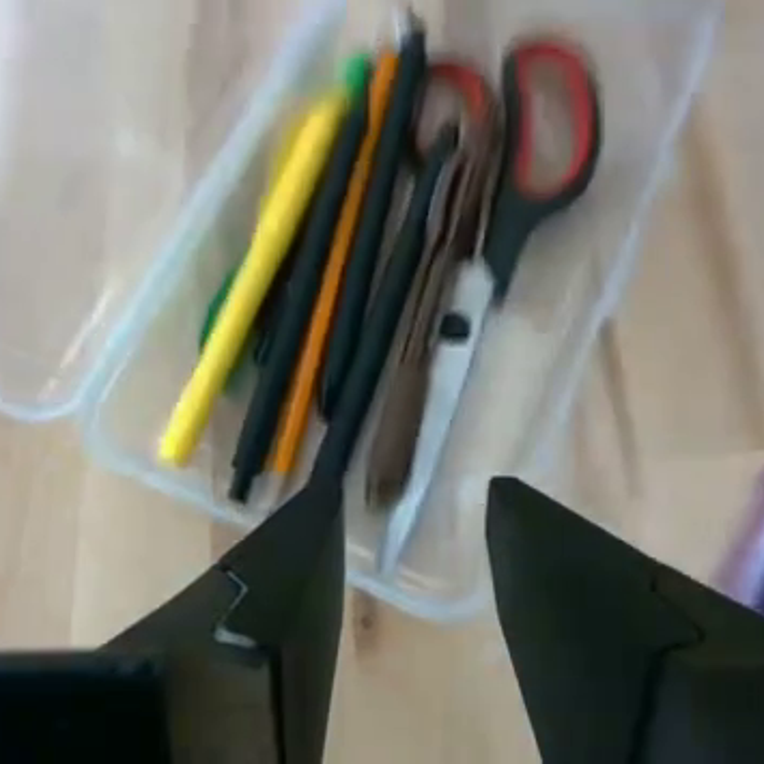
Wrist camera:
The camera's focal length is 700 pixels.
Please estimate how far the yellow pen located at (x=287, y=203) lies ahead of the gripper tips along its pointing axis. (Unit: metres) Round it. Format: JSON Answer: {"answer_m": 0.13}
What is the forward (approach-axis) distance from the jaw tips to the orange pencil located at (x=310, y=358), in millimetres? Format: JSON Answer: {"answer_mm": 112}
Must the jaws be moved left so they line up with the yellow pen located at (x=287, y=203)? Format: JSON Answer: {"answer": true}
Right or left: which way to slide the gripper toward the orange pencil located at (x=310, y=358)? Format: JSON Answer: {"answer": "left"}
